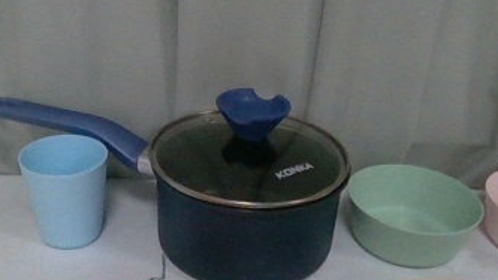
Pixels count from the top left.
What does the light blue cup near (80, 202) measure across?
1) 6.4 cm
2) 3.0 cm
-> 1)
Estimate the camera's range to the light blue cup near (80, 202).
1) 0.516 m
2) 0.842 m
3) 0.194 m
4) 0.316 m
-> 1)
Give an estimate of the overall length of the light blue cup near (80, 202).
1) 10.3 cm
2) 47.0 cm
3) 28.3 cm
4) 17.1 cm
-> 1)
